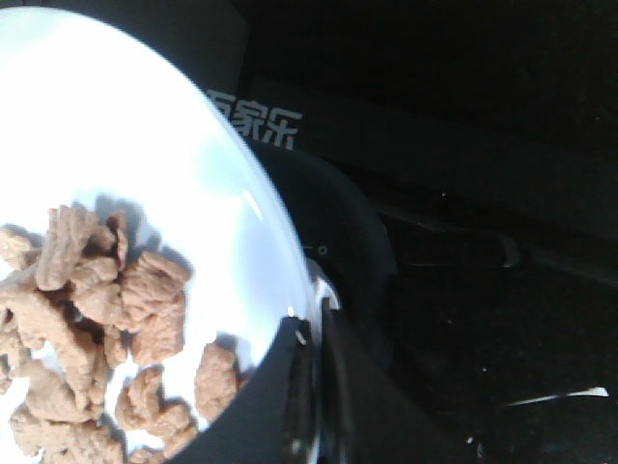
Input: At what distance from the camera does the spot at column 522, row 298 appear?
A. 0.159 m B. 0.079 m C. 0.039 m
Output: A
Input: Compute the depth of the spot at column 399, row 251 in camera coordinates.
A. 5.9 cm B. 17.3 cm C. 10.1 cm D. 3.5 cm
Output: B
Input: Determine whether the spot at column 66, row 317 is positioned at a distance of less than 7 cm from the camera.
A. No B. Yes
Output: A
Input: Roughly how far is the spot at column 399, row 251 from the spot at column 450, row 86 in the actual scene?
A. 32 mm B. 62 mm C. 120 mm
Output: B
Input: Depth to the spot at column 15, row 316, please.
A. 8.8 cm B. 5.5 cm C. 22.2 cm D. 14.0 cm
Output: D
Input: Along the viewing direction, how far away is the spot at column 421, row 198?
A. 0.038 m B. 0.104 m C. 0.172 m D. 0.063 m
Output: C
